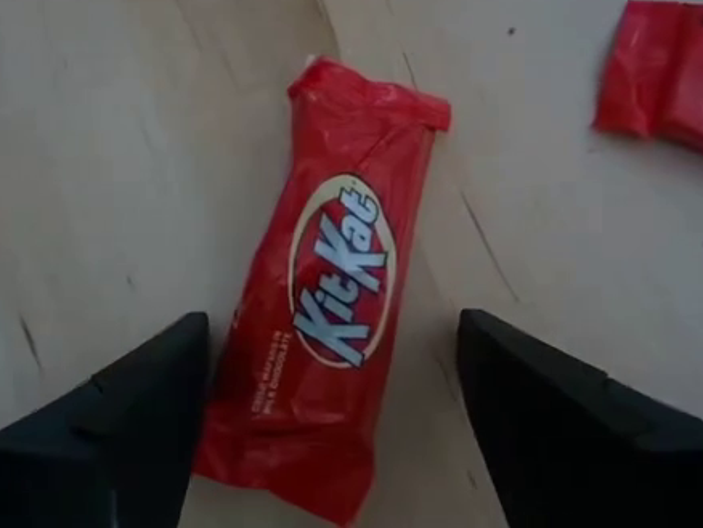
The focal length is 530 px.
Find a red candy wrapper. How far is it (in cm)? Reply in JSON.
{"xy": [291, 416], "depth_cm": 9.4}
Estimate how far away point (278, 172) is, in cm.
11.5
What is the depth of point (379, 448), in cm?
10.3
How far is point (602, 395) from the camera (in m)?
0.07
